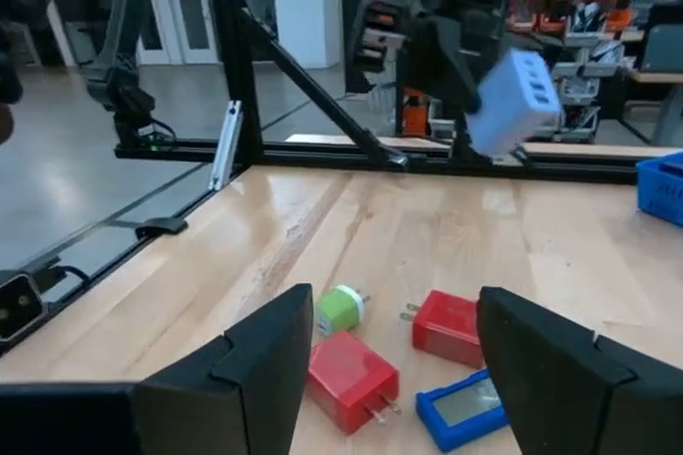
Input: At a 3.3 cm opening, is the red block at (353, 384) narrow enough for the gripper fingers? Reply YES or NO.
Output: NO
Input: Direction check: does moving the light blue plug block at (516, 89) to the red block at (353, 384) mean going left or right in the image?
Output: left
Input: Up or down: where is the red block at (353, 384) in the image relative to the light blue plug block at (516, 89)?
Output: down
